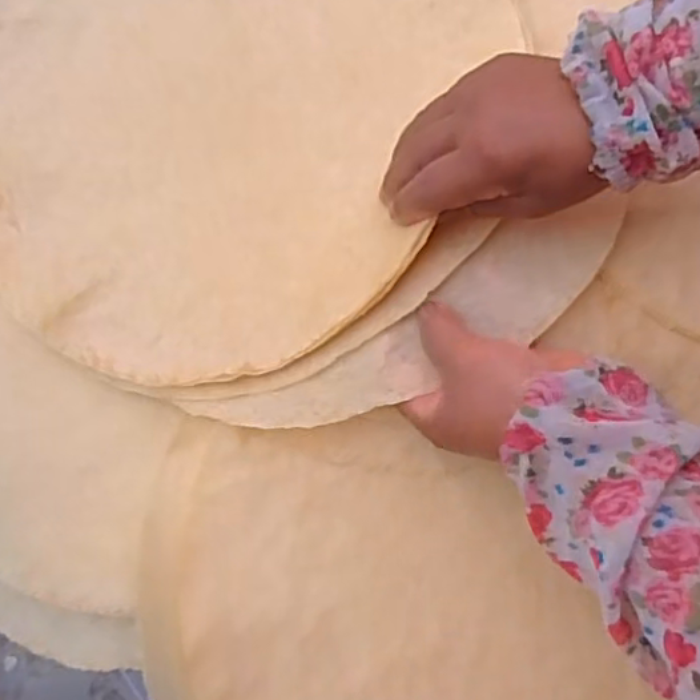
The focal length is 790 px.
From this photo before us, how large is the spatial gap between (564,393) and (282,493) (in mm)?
175

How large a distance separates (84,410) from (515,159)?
28.9cm

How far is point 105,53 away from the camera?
1.718ft

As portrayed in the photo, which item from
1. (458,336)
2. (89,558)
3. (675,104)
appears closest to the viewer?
(675,104)

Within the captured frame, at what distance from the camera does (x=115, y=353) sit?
47.3 centimetres

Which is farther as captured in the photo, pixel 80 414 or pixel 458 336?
pixel 80 414

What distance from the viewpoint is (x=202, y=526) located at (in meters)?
0.443

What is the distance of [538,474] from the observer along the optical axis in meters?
0.349

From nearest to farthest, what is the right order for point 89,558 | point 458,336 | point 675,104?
point 675,104, point 458,336, point 89,558

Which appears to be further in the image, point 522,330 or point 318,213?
point 318,213

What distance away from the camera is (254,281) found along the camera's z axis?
46.8cm

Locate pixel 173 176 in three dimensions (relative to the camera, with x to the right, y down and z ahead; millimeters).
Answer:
(-106, -106, 499)

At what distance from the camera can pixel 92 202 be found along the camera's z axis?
0.504 meters

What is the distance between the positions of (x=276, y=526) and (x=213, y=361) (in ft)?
0.322

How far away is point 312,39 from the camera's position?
505 millimetres

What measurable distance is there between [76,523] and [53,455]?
4.4cm

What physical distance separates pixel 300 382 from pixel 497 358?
0.115 m

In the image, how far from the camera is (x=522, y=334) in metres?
0.418

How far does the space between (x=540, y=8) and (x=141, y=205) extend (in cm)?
27.8

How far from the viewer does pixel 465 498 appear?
432 mm

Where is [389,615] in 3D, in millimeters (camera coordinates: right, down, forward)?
(23, 145, 425)

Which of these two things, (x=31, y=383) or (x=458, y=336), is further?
(x=31, y=383)

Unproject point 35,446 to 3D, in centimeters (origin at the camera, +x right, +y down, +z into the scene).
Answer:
(-18.3, 5.8, 48.4)
